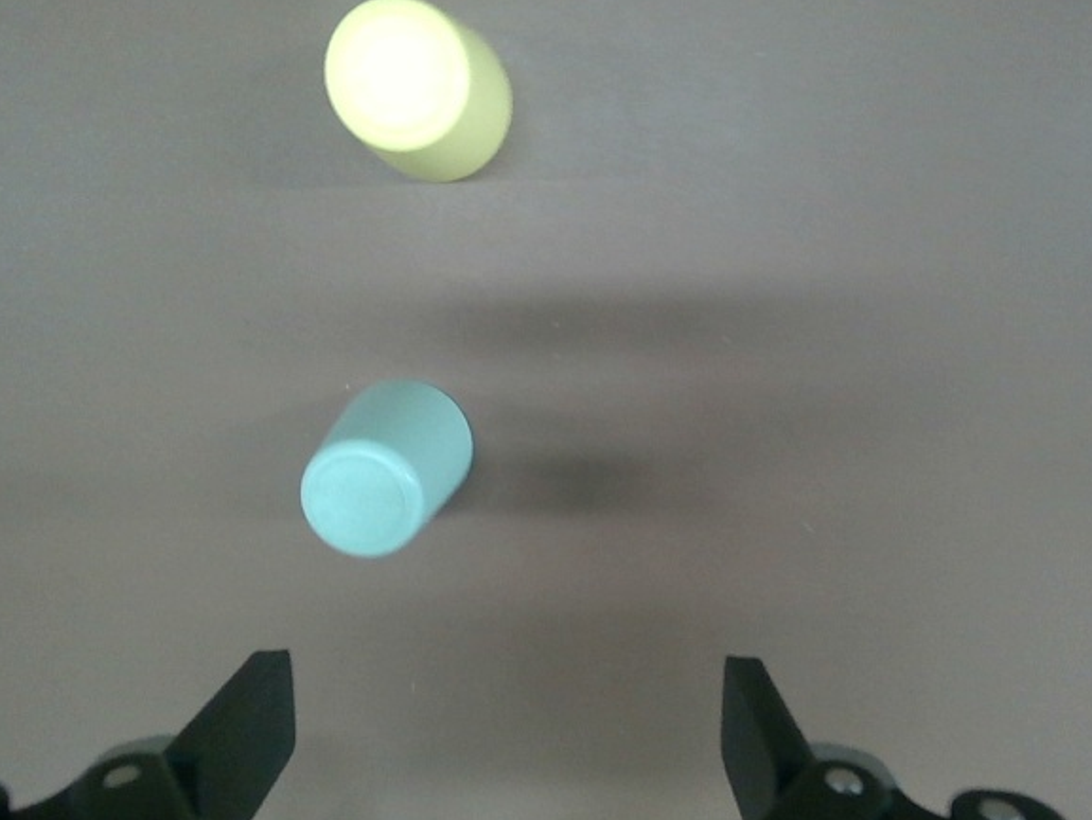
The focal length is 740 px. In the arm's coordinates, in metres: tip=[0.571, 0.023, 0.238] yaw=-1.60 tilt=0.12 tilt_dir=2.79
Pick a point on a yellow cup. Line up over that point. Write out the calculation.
Yellow cup: pixel (417, 86)
Going straight down, the gripper lands at: (555, 414)
Gap right in the picture ~ -0.047 m
Gap up in the picture ~ 0.151 m
Picture right, in the arm's axes = (cos(yaw), sin(yaw)) = (cos(-1.60), sin(-1.60)) = (-0.029, -1.000)
Picture up, in the arm's axes = (-sin(yaw), cos(yaw)) = (1.000, -0.029)
Move = gap right * picture right + gap up * picture up = -0.047 * (-0.029, -1.000) + 0.151 * (1.000, -0.029) = (0.152, 0.043) m
Goal = tip + move = (0.571, 0.023) + (0.152, 0.043) = (0.723, 0.066) m
Distance to move = sqrt(0.152**2 + 0.043**2) = 0.158 m
Lined up before the move (within 0.02 m)? 0.158 >= 0.02, so no
